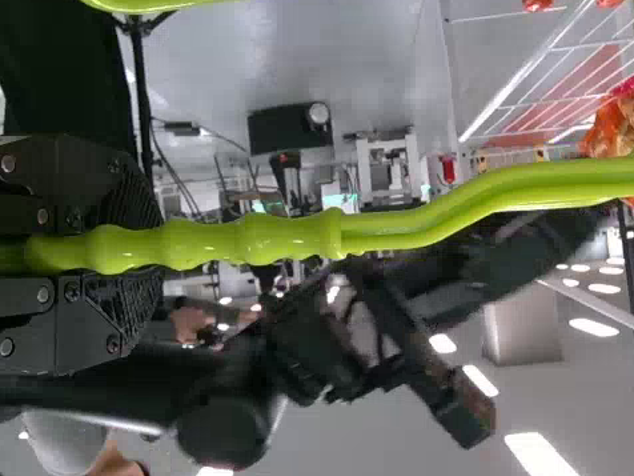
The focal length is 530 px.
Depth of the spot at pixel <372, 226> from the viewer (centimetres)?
15.6 centimetres
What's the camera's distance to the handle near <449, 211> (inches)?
6.0 inches
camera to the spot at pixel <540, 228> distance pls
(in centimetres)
30.8 centimetres
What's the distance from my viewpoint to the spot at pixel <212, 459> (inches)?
15.2 inches
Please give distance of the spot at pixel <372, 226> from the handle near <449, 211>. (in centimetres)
2.3 centimetres
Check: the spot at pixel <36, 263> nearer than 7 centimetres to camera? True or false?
false
